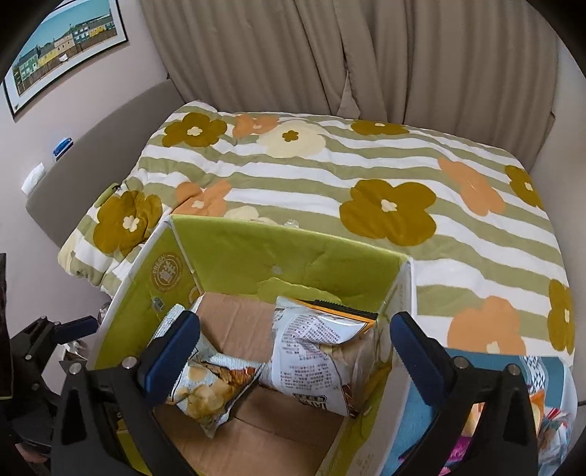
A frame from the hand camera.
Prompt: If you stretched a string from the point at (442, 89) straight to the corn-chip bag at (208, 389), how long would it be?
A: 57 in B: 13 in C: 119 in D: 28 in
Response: A: 57 in

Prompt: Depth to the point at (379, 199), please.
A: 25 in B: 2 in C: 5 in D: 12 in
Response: A: 25 in

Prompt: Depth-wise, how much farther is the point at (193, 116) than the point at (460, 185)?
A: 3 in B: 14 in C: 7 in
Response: B: 14 in

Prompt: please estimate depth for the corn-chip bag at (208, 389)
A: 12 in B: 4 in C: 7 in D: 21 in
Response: C: 7 in

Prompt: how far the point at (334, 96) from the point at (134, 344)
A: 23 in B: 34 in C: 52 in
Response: C: 52 in

